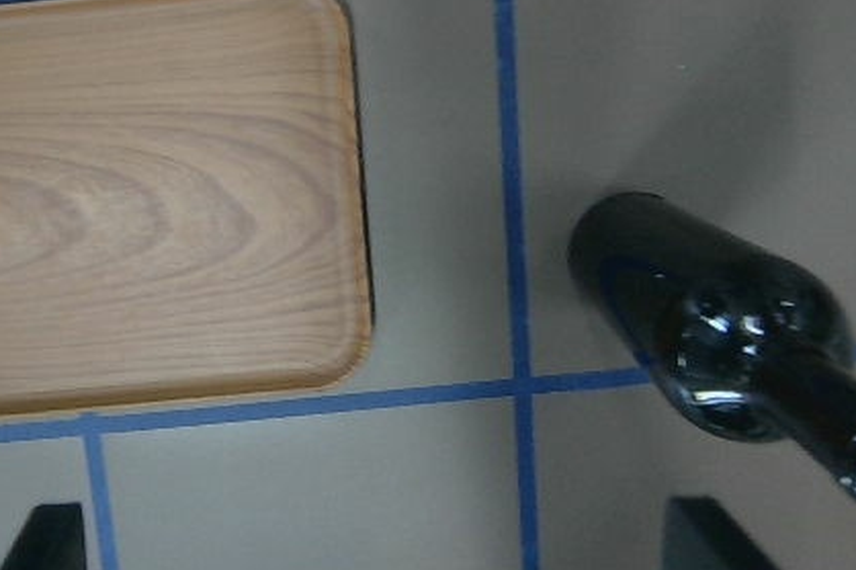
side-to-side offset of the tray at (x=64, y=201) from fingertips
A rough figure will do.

5 inches to the left.

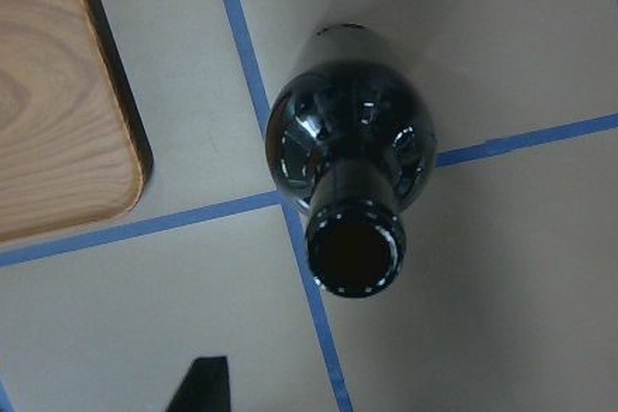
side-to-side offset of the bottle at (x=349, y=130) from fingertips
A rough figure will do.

1 inch to the left.

